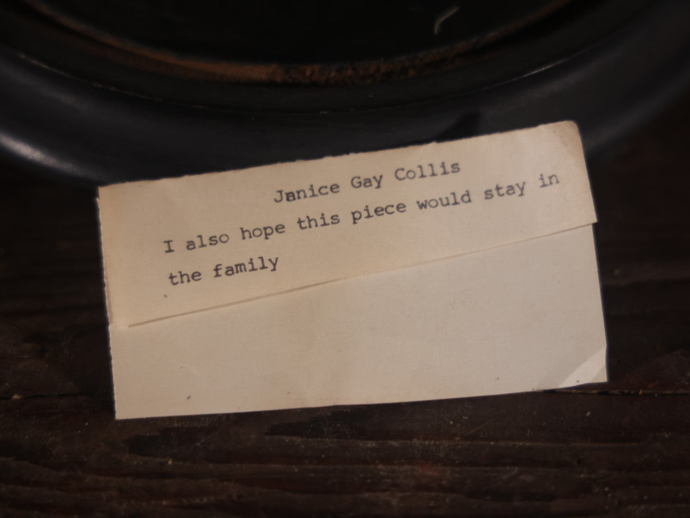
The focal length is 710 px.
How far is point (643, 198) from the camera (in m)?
0.157
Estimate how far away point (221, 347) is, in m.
0.146
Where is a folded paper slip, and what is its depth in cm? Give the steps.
Pixel: (355, 277)
Endpoints: (110, 305), (592, 253)
Size in the image = √((592 − 110)² + (305 − 253)²) = 485 px
Physical size ≈ 10.2 cm
Depth = focal length × physical size ÷ size in the image = 710 × 10.2 ÷ 485 = 14.9 cm
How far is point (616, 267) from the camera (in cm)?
15.4
